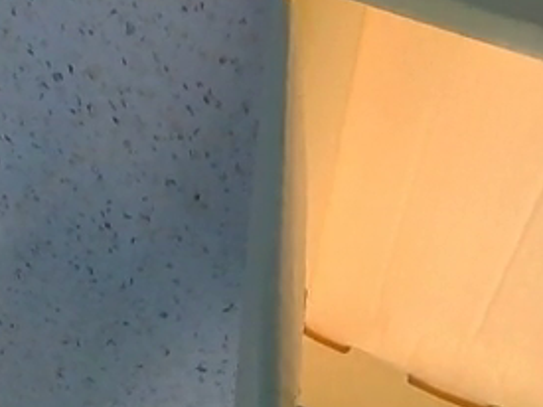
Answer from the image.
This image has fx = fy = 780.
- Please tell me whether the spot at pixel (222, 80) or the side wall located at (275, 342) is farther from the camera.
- The spot at pixel (222, 80)
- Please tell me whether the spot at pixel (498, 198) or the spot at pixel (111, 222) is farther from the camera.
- The spot at pixel (111, 222)
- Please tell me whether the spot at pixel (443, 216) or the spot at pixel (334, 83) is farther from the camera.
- The spot at pixel (443, 216)
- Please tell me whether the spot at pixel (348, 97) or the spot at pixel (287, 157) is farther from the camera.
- The spot at pixel (348, 97)
